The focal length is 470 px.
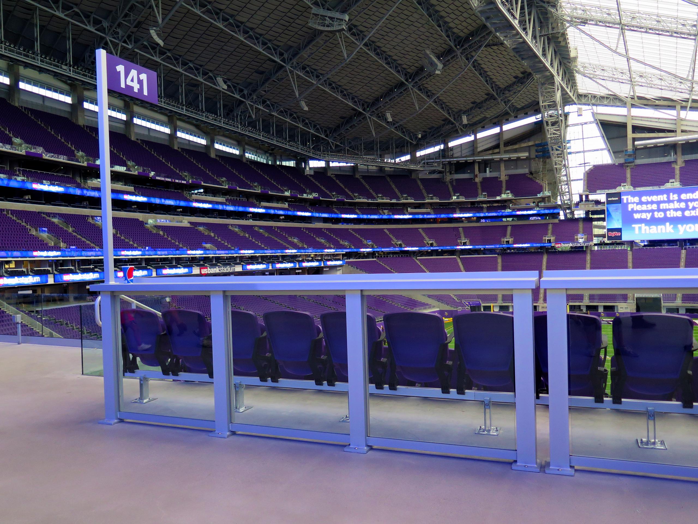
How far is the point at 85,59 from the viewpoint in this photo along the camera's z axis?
85.3ft

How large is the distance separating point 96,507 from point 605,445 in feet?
9.65

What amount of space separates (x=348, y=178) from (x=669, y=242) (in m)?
29.0

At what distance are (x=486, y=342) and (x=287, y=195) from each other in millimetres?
38989

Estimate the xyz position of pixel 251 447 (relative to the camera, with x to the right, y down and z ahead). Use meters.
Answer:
(-0.70, 1.33, 3.37)

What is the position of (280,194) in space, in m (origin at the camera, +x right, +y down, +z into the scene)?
(-5.93, -5.79, 40.47)

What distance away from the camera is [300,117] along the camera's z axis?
122ft

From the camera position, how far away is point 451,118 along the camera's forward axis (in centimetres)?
4009

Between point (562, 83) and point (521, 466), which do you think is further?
point (562, 83)

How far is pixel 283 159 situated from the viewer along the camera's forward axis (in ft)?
152

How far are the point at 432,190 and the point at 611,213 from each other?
21.8 metres

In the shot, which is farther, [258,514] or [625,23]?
[625,23]

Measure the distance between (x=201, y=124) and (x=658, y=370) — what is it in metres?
35.7

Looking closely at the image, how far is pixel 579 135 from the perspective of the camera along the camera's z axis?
43.5 metres

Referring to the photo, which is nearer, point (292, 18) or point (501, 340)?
point (501, 340)

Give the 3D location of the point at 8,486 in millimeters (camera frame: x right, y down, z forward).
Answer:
(-2090, 1377, 2871)

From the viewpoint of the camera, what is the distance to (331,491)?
104 inches

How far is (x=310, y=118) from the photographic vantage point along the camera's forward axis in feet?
123

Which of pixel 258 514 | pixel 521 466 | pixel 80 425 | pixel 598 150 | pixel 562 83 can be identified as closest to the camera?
pixel 258 514

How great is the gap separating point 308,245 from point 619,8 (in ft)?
86.7

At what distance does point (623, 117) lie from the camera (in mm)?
42188

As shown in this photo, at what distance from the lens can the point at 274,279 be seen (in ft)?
12.1

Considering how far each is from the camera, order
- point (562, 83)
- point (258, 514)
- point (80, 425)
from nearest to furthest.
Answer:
point (258, 514) < point (80, 425) < point (562, 83)
